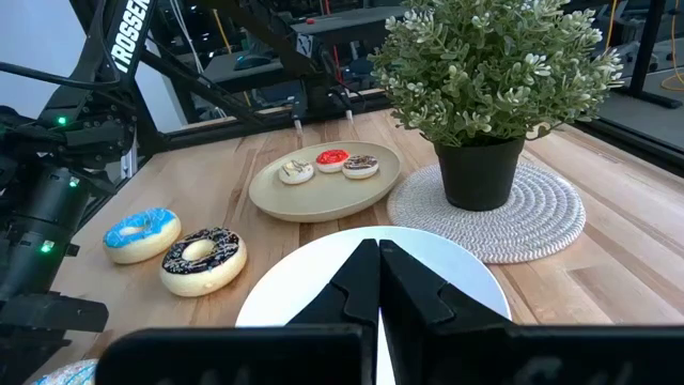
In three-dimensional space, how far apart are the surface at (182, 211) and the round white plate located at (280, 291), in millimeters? 270 millimeters
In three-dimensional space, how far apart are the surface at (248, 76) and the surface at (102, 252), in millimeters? 821 millimeters
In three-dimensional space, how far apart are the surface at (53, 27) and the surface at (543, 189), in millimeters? 3707 millimeters
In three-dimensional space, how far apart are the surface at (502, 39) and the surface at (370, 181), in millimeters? 233 millimeters
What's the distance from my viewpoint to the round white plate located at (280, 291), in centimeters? 28.9 centimeters
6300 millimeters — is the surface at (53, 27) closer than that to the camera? yes
